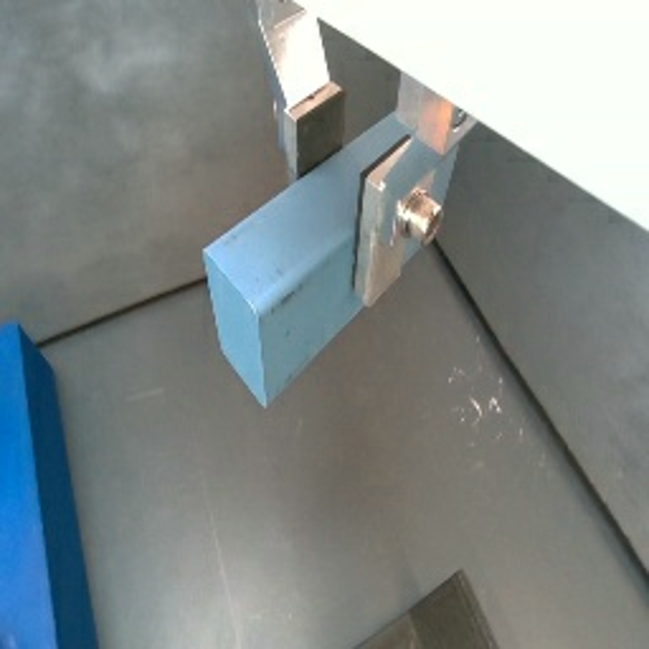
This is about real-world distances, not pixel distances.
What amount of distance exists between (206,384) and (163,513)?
79 millimetres

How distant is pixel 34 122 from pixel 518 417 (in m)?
0.414

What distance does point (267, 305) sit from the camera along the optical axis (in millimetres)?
115

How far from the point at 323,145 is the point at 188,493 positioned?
0.211 meters

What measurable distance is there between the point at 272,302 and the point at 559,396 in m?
0.267

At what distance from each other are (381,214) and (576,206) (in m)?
0.264

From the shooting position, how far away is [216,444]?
0.966ft

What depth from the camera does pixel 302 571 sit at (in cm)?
25.6

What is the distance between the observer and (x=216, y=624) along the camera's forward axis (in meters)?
0.242

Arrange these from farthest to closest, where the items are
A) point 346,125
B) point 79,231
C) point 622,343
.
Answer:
1. point 346,125
2. point 79,231
3. point 622,343

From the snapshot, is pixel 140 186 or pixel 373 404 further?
pixel 140 186

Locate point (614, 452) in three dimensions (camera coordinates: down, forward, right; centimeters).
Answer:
(6.4, 26.8, 20.3)

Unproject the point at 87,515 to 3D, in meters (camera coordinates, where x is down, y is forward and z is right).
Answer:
(0.097, 0.270, -0.158)

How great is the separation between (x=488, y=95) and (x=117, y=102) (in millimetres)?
333

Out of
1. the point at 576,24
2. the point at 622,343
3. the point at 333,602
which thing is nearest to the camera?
the point at 576,24

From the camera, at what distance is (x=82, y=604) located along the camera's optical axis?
234 millimetres

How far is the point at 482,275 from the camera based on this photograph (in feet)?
1.139

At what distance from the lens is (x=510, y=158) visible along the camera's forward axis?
34.5 centimetres

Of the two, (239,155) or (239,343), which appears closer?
(239,343)

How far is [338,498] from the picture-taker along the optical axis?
0.912 ft

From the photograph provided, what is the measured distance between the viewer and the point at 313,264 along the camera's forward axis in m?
0.124

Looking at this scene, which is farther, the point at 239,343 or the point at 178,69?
the point at 178,69

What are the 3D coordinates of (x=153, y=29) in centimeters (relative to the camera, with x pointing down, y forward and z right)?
(-18.2, 31.9, -13.3)
